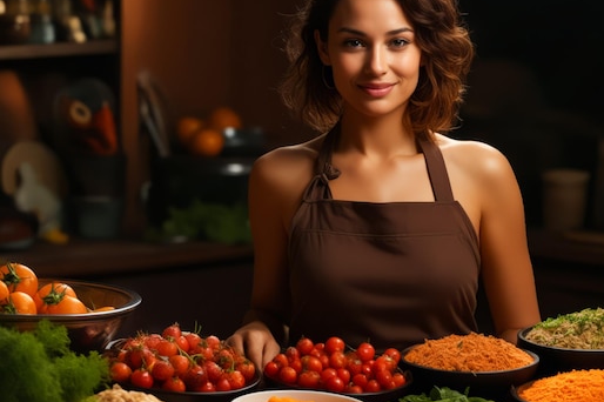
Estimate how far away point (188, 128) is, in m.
4.96
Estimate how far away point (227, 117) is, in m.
5.08
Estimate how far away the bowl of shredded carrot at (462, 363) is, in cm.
211.9
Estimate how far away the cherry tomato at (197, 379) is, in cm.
202.7
